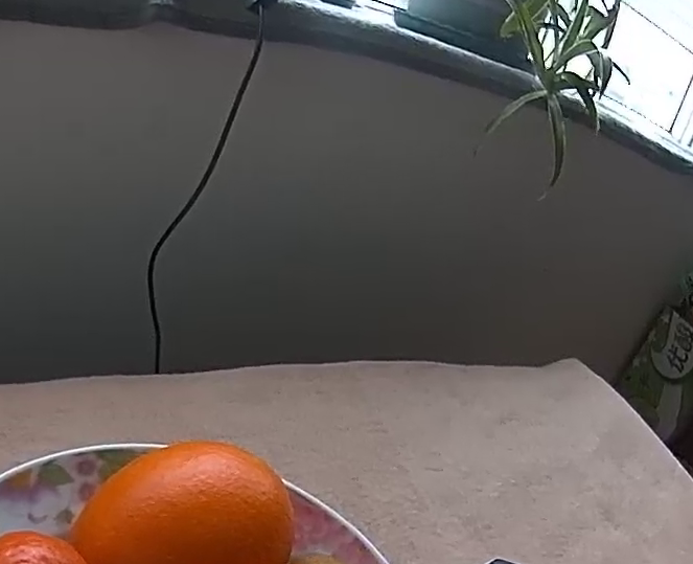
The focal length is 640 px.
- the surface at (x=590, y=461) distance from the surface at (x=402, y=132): 27.3 cm
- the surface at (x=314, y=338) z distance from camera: 54.7 cm
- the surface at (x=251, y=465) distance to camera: 19.2 cm
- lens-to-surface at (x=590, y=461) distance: 38.8 cm
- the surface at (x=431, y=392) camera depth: 39.2 cm
